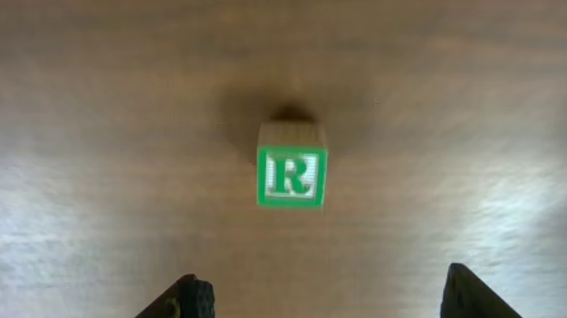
Which is further off, point <134, 309> or point <386, 41>? Tell me briefly.
Comparing how far point <134, 309> and point <386, 41> are from the camera, the farther is point <134, 309>.
Which is further off, point <432, 209> or point <210, 37>? Tell me briefly.
Comparing how far point <432, 209> and point <210, 37> are from the camera, the farther is point <432, 209>.
Which is further off, point <490, 317> or point <93, 210>? Tell me briefly.
Comparing how far point <490, 317> and point <93, 210> are from the camera, the farther is point <93, 210>.
How far away from the viewer does point <301, 246> sit (mm)? Tell me briefly.
In camera coordinates, point <301, 246> has a depth of 243 mm.
How much is the distance from point <93, 210> to point <301, 246> (mm)? Tell me briefly.
The vector from point <93, 210> to point <301, 246> has a length of 115 mm.
